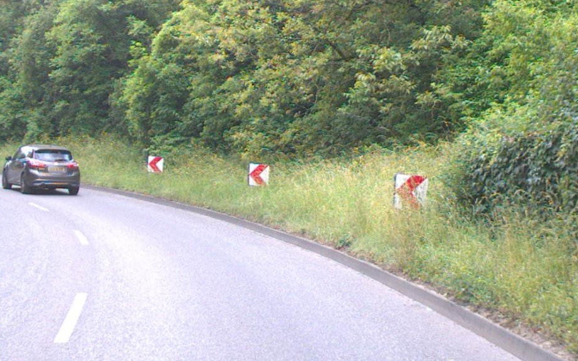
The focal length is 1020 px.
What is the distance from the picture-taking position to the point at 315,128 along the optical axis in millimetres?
29324

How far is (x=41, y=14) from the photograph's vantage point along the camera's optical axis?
49229 mm

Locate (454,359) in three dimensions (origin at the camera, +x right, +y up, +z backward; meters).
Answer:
(1.30, -1.33, -7.96)

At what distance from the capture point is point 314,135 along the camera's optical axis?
101 feet

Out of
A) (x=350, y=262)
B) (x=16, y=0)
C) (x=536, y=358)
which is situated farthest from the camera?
(x=16, y=0)

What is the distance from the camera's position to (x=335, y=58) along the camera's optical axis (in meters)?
30.4

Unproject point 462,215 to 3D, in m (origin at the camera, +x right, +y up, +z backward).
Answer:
(2.34, -0.45, -13.61)

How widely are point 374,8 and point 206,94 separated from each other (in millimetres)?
11206

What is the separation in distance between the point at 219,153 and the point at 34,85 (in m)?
18.2

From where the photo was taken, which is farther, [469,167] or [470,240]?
[469,167]

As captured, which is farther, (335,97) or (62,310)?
(335,97)

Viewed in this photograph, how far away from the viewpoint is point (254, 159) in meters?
30.6

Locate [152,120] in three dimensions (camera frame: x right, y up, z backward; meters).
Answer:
(-5.37, 2.29, -40.34)

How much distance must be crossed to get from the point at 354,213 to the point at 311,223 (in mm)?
2591

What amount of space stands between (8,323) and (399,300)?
13.5ft

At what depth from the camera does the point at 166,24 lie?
4020 cm

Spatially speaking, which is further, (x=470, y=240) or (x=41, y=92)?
(x=41, y=92)

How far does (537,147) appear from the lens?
1160 cm

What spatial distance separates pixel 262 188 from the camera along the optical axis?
21.4 meters

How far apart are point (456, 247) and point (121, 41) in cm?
3744

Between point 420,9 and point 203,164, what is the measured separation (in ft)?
33.4

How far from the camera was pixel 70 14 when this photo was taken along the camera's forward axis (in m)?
44.8

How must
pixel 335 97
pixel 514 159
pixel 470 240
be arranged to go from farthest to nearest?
pixel 335 97 → pixel 514 159 → pixel 470 240
